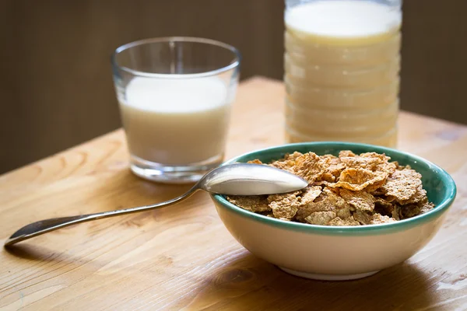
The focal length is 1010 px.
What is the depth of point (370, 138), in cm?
76.9
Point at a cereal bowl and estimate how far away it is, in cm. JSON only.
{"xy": [339, 239], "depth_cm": 55.2}
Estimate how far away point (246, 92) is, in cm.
95.7
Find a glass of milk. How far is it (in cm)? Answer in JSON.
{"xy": [176, 104], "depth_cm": 73.3}
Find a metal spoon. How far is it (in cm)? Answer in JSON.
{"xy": [208, 182], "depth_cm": 61.7}
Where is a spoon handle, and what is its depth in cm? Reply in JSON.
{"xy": [82, 218], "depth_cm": 63.6}
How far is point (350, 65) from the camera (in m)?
0.742
